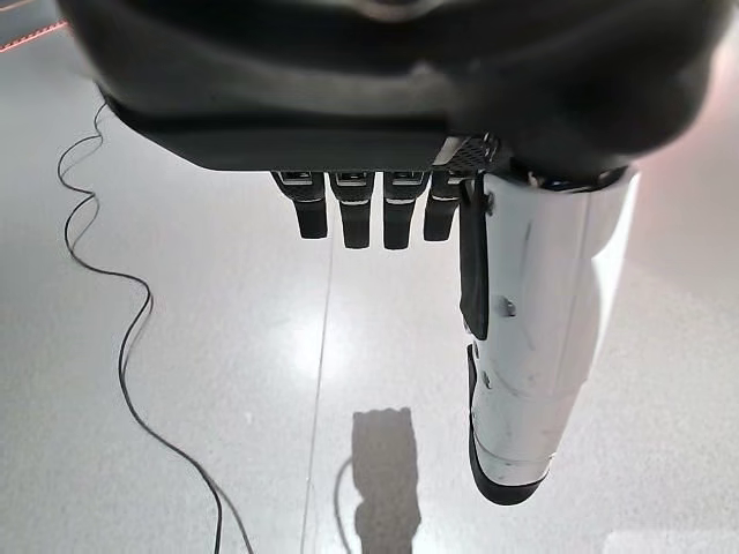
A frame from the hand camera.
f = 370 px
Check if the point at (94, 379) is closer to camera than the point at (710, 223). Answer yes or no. Yes.
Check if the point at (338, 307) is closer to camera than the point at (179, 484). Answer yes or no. No.
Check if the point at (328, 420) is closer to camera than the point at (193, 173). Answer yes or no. Yes.
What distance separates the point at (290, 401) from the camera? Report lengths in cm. 61.4 centimetres.
